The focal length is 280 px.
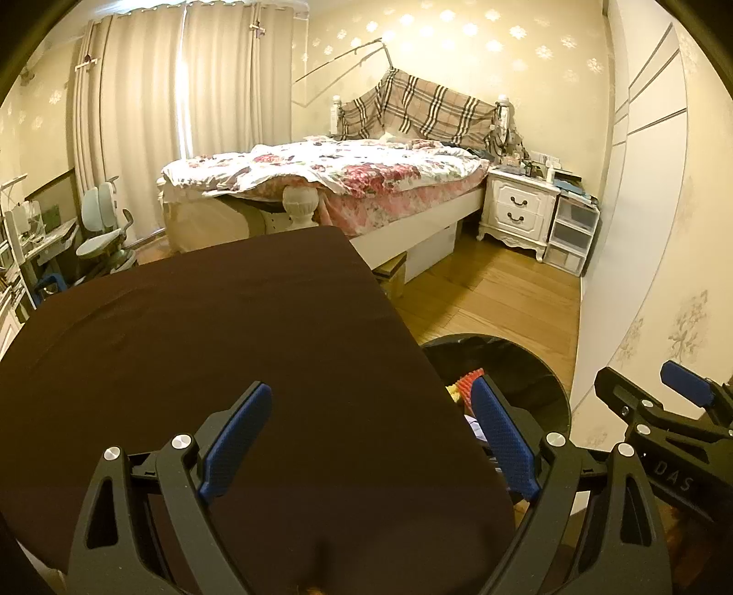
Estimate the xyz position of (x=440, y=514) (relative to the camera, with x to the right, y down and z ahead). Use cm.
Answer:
(4.2, 12.2, 12.9)

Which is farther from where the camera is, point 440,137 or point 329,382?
point 440,137

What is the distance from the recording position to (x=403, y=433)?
178 mm

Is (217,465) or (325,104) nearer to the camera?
(217,465)

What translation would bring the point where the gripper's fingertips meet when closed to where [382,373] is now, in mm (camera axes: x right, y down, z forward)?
(12, 18, 91)

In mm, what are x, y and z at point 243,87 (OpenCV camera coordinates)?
(-1323, -2347, 2075)

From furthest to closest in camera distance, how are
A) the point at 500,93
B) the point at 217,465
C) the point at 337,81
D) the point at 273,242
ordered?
the point at 337,81 > the point at 500,93 > the point at 273,242 > the point at 217,465

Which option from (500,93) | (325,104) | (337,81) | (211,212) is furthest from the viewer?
(325,104)

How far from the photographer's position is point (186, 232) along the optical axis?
1.493m

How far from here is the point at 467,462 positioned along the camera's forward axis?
156mm

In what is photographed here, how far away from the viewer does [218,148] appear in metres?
2.261

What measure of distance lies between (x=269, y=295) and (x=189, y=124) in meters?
2.869

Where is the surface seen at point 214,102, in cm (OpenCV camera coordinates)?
(-155.8, -208.2, 194.1)

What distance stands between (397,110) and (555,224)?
1.682m

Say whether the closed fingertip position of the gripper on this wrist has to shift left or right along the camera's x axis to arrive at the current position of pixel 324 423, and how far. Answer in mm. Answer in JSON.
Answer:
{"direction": "left", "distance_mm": 31}

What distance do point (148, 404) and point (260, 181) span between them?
64.5 cm

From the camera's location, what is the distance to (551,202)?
58.79 inches

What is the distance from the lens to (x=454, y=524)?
0.123m

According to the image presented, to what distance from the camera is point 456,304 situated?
4.322 ft

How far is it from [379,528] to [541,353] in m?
1.172

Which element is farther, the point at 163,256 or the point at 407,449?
the point at 163,256

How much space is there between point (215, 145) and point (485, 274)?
278.7 cm

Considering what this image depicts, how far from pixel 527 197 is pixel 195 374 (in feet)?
6.603

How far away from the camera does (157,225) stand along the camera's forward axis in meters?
2.127

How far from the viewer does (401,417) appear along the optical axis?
18.8cm

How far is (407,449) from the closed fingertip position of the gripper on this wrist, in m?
0.074

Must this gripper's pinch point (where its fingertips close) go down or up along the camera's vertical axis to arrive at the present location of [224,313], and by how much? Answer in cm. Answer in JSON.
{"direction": "up", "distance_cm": 2.9}
